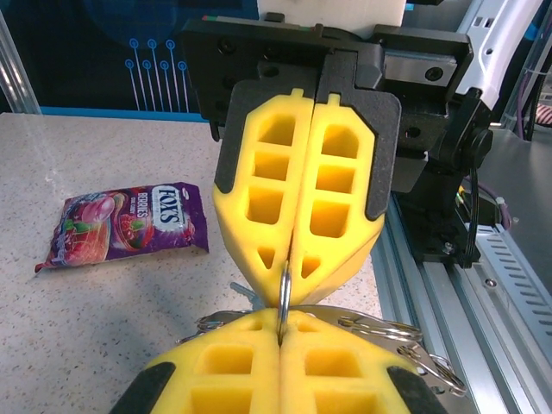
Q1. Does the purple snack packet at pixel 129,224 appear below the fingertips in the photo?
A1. No

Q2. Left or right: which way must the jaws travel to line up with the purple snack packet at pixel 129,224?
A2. Left

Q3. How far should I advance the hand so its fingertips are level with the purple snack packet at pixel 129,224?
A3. 9.1 in

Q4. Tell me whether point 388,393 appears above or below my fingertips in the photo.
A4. Below

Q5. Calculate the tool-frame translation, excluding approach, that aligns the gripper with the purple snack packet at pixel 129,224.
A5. Left: 6.2 in / down: 4.0 in

